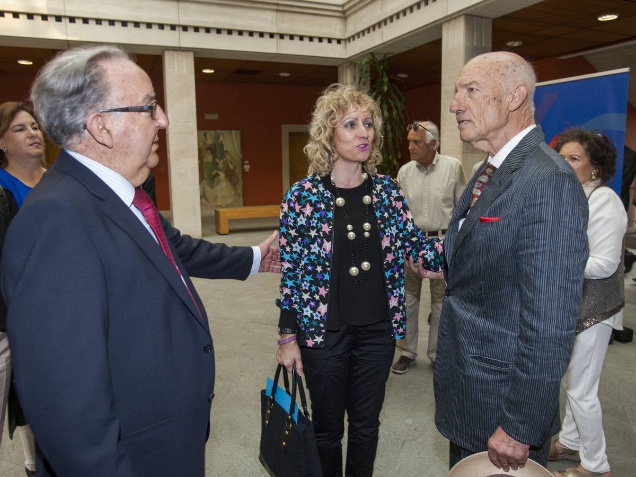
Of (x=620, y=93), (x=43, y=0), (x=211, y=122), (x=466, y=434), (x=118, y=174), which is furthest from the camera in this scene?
(x=211, y=122)

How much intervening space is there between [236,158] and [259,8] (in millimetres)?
5379

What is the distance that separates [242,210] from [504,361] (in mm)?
9544

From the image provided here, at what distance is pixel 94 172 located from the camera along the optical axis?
1.15 metres

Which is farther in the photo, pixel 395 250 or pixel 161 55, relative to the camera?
pixel 161 55

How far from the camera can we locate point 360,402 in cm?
202

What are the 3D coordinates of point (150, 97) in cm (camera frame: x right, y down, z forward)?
(-43, -36, 123)

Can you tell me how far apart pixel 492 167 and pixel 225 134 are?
501 inches

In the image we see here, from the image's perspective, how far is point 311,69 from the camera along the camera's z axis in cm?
1149

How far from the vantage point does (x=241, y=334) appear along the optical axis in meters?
4.34

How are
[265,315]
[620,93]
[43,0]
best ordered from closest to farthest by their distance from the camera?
[620,93]
[265,315]
[43,0]

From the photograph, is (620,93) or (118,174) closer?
(118,174)

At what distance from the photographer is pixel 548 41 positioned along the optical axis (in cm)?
909

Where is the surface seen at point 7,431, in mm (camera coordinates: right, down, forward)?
(-1895, 1176, 2921)

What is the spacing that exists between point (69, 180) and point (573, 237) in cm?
121

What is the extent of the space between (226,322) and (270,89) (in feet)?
34.8

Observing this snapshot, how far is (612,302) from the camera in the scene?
2126mm

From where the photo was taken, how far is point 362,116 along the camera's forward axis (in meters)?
1.99

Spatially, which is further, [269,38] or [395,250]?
[269,38]

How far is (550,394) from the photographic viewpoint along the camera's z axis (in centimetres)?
123

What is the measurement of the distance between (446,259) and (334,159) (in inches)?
27.4

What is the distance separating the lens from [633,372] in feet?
11.3

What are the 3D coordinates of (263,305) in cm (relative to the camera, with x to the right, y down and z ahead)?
(-60, 73, 522)
